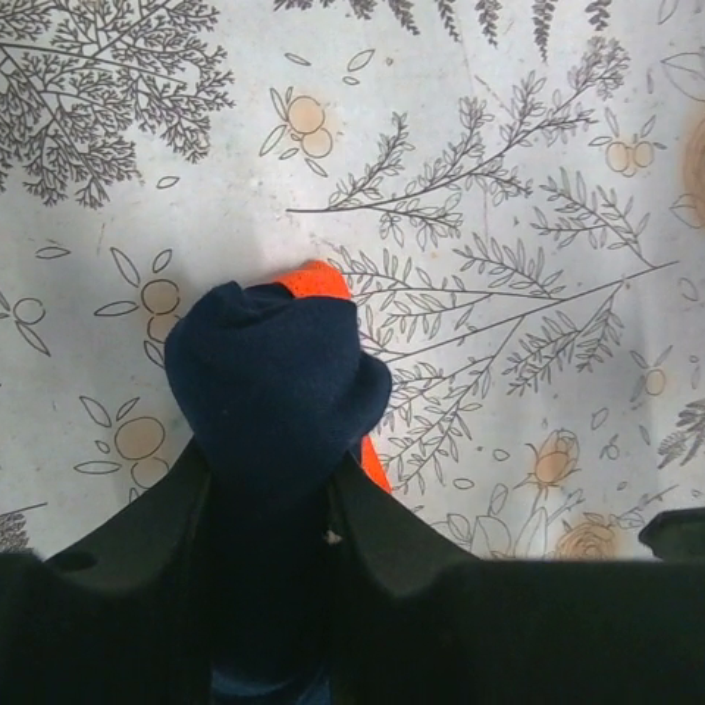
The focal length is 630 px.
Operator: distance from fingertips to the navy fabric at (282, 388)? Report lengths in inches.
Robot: Roughly 1.6 in.
